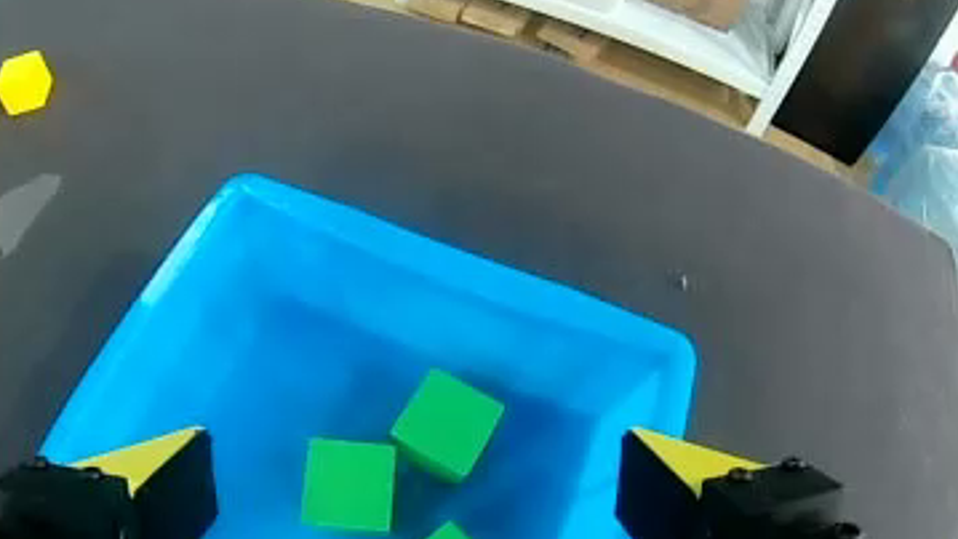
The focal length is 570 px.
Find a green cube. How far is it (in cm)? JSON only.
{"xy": [446, 425], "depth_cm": 18.3}
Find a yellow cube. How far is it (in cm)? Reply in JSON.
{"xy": [25, 78], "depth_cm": 29.7}
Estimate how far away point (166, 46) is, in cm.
34.8
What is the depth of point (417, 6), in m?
1.56
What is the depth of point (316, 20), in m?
0.36
